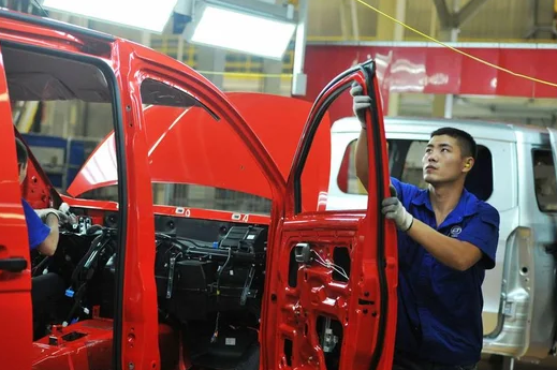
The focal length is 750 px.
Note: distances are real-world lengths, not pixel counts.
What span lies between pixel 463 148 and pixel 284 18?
4.72m

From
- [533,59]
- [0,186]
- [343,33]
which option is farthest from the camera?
[343,33]

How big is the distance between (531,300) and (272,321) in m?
2.47

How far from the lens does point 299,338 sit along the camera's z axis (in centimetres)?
342

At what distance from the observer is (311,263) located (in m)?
3.41

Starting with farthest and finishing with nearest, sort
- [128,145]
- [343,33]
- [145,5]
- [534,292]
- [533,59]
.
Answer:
[343,33] → [533,59] → [145,5] → [534,292] → [128,145]

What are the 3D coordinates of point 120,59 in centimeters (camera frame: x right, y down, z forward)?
(-61, -49, 293)

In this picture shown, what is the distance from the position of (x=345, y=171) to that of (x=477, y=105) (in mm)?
12096

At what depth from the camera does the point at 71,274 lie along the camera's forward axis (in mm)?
4213

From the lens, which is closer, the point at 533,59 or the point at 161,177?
the point at 161,177

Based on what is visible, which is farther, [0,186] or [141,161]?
[141,161]

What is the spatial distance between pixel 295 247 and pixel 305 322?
36cm

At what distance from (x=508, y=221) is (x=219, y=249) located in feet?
8.09

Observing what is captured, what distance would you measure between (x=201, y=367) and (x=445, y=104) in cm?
751

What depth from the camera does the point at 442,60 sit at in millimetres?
8505

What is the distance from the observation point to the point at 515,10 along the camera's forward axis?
1730 cm

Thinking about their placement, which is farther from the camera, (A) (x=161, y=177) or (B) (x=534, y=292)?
(B) (x=534, y=292)

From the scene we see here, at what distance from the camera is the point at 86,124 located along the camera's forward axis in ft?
52.2

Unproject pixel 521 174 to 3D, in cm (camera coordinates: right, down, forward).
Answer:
(178, -8, 549)

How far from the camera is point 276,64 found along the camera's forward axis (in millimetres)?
14298

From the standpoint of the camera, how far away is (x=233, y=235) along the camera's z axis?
4.04 metres

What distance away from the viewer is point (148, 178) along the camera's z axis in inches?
114

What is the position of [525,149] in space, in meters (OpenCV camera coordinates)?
(1.84, -0.26, 5.56)
